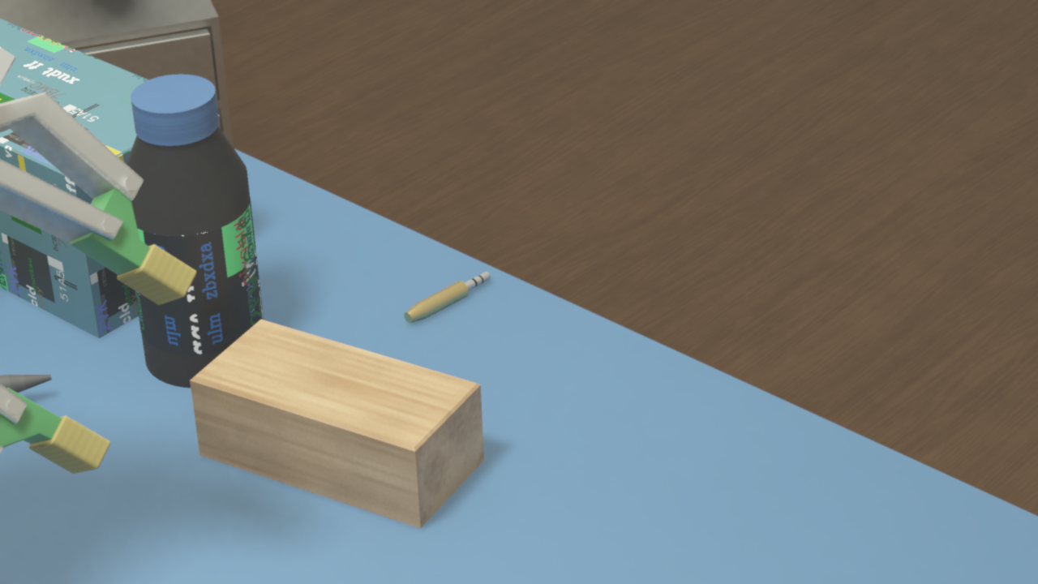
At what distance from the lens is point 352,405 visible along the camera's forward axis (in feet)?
2.544

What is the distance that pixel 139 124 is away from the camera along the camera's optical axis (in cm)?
80.3

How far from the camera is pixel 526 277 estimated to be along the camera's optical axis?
2667 millimetres

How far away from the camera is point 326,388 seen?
0.785 meters

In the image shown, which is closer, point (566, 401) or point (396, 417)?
point (396, 417)

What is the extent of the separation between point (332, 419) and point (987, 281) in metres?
1.958

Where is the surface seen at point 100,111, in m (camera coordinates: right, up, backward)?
(-0.163, 0.070, -0.882)

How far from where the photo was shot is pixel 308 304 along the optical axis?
2.934 feet

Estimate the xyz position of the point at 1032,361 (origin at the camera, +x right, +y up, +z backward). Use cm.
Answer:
(56.4, -7.6, -248.9)

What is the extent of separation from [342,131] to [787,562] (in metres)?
2.279

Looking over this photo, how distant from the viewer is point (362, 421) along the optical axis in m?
0.767

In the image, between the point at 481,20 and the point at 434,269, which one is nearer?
the point at 434,269

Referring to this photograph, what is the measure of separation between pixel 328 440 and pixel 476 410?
0.053m

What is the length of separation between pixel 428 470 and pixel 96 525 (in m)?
0.117

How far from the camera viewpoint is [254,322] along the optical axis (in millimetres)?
848

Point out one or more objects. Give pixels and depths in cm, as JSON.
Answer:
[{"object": "bottle", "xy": [192, 225], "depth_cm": 81.0}, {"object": "block", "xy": [339, 422], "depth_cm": 76.7}]

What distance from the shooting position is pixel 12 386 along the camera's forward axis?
83.3 centimetres

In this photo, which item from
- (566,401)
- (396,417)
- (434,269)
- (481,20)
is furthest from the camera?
(481,20)
